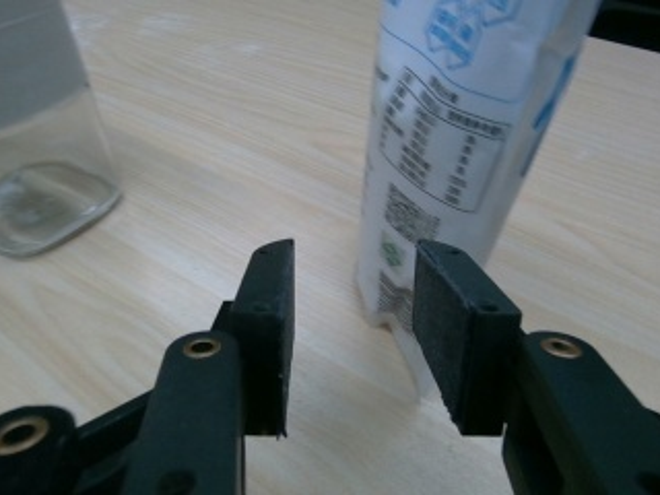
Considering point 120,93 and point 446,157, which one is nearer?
point 446,157

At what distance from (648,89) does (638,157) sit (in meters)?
0.132

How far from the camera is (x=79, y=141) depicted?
0.210 metres

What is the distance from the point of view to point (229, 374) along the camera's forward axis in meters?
0.063

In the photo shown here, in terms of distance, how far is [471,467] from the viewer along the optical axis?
16.3 cm

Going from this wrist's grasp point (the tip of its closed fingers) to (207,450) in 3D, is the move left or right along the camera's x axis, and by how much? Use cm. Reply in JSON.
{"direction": "left", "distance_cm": 1.9}

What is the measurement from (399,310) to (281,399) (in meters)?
0.104

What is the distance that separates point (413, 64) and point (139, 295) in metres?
0.154

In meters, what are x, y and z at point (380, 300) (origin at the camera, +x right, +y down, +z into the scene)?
(0.020, 0.021, 0.179)

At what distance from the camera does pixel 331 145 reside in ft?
0.977

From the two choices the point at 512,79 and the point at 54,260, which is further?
the point at 54,260

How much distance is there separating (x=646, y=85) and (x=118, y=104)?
0.446 m

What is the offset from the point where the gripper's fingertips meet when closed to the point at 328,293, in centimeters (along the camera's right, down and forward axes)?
(-0.6, 1.6, 10.0)

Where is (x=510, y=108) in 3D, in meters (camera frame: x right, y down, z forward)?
(0.040, -0.031, 0.101)

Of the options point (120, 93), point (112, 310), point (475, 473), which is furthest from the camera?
point (120, 93)

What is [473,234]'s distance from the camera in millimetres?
128

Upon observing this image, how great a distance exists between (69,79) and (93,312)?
0.332 feet

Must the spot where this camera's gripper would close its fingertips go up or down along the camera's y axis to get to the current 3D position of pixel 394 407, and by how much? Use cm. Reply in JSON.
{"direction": "down", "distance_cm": 5.6}

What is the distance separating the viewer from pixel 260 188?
0.856 ft

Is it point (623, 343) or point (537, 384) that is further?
point (623, 343)

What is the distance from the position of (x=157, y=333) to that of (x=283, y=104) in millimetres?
206

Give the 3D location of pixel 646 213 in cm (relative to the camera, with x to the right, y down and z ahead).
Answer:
(18.9, -2.0, 27.2)

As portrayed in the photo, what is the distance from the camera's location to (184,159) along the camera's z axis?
0.903 feet

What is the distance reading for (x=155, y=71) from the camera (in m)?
0.356

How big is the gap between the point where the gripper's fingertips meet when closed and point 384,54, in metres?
0.067

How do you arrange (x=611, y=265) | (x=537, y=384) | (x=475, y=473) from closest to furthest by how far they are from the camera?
(x=537, y=384) < (x=475, y=473) < (x=611, y=265)

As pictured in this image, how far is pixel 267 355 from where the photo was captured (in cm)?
7.5
